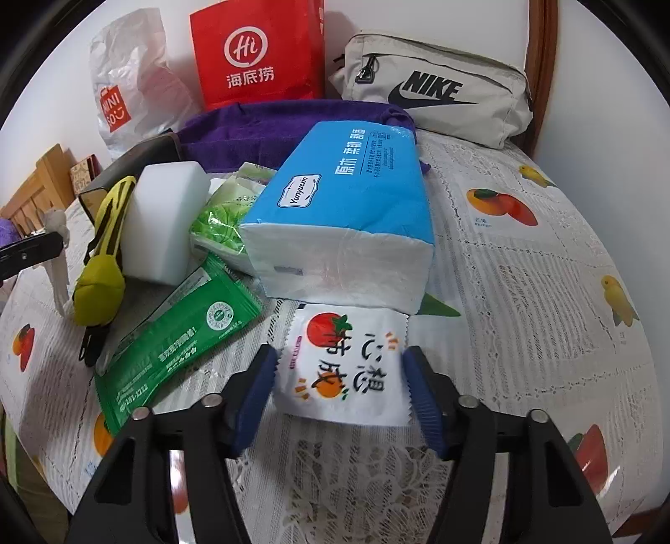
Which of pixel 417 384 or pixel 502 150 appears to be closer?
pixel 417 384

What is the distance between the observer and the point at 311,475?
0.288ft

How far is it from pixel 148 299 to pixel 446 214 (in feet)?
0.767

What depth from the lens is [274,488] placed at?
0.083m

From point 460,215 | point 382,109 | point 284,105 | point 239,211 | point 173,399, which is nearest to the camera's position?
point 173,399

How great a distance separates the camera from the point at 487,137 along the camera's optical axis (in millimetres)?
327

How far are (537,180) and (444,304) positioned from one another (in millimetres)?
313

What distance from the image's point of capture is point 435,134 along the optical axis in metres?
0.343

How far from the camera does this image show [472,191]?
22.7 centimetres

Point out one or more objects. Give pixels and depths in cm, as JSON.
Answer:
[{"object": "green-print pack", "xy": [226, 218], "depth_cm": 14.5}, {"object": "blue tissue pack", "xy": [348, 201], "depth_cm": 11.1}, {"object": "green wipes packet", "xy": [180, 331], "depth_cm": 11.9}, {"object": "white sponge block", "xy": [163, 218], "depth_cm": 12.4}]

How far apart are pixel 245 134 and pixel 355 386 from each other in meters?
0.382

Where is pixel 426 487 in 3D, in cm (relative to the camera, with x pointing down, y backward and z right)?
(8.8, -8.1, 3.7)

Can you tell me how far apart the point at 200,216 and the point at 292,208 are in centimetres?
7.6

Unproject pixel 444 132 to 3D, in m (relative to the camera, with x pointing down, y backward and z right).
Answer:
(-0.251, -0.346, 0.171)

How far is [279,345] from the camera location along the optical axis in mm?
128

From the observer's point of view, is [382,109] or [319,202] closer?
[319,202]

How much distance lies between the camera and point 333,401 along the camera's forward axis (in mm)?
108

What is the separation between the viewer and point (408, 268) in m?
0.111
